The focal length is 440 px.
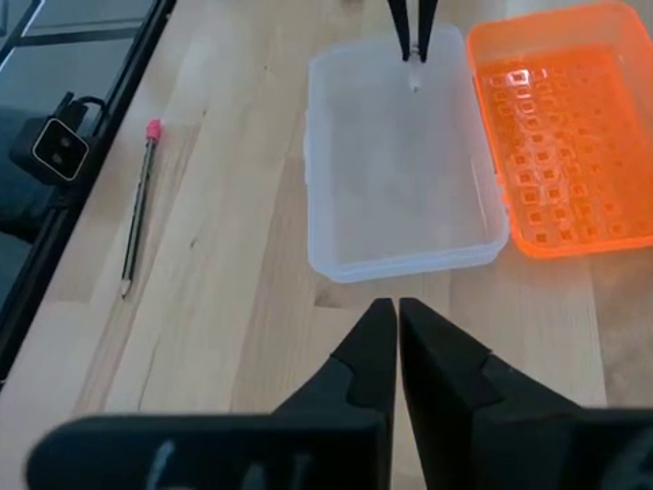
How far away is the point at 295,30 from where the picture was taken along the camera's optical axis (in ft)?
1.54

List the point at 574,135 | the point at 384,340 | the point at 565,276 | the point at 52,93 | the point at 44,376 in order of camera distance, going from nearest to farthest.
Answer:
the point at 384,340 → the point at 565,276 → the point at 574,135 → the point at 44,376 → the point at 52,93

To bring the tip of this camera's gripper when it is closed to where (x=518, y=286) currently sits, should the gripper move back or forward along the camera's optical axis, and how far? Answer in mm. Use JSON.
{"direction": "forward", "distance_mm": 182}

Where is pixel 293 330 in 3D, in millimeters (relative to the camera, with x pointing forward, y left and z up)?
(317, 23, -61)

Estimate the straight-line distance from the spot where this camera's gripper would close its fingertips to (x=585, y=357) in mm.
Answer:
215

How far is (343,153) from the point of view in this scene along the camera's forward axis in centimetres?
37.7

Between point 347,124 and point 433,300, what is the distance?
17.9 cm

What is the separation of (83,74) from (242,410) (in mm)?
2286

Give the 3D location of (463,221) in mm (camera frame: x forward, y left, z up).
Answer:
(317, -101, 17)

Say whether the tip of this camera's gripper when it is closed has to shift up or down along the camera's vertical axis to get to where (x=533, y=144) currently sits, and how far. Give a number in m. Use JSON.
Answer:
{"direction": "up", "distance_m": 0.097}

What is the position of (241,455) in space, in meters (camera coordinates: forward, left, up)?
(0.035, 0.007, -0.017)

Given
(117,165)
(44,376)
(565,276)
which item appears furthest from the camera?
(117,165)

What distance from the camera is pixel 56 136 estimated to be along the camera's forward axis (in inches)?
15.90

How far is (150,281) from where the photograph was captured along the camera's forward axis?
0.37 meters

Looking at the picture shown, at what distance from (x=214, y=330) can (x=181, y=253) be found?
77mm

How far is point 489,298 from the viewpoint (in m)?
0.29

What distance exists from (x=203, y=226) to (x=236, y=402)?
0.15 meters

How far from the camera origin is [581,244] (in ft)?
0.92

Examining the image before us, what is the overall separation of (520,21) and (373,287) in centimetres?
27.7

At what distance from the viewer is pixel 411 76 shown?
1.295ft

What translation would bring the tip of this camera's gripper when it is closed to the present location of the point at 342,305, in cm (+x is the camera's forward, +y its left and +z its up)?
(20.8, 0.7, -2.5)

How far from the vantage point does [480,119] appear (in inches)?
13.16

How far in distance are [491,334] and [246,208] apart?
0.22 metres

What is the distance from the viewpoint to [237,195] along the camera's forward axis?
0.39m

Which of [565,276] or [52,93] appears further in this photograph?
[52,93]

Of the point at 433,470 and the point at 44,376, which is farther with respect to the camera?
the point at 44,376

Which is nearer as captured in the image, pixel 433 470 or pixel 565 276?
pixel 433 470
